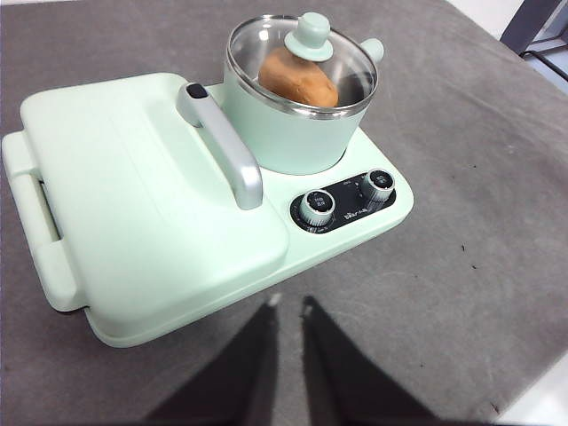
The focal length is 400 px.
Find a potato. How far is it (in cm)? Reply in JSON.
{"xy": [293, 77], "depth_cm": 40.5}
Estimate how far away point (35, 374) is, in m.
0.33
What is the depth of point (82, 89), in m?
0.40
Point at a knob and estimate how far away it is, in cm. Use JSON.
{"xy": [318, 203], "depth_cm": 40.3}
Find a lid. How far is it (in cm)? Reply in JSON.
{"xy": [306, 35], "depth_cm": 38.1}
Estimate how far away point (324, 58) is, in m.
0.39
